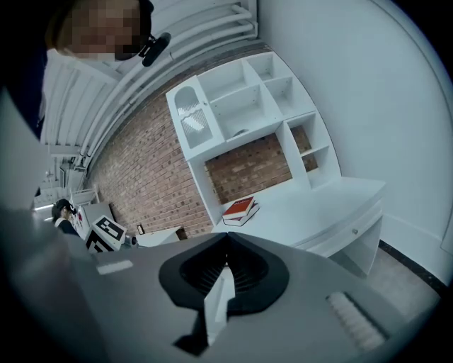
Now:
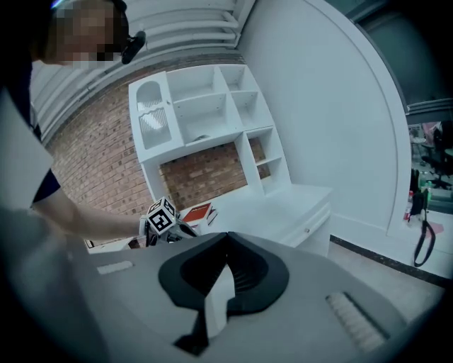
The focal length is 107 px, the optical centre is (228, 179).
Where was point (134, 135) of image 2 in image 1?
[179, 137]
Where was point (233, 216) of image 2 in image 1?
[276, 211]
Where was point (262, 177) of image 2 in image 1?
[308, 169]
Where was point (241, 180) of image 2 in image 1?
[285, 173]
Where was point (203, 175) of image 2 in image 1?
[245, 169]
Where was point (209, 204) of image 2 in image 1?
[251, 198]
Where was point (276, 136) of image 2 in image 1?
[320, 122]
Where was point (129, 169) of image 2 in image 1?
[178, 167]
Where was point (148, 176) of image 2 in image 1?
[195, 172]
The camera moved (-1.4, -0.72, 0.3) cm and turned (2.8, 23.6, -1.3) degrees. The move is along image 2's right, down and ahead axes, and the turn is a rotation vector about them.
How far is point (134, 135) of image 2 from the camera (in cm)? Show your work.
Match in image 1: (179, 137)
Lens distortion: too large to triangulate
Depth by eye ≈ 51.3 cm
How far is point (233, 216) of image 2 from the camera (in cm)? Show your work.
Match in image 1: (276, 211)
Lens distortion: small
Without the rotation = (276, 211) rotated by (-2.8, -23.6, 1.3) degrees = (229, 214)
Parallax in x = 229 − 233 = -4 px, too small to triangulate
Depth by eye ≈ 65.1 cm
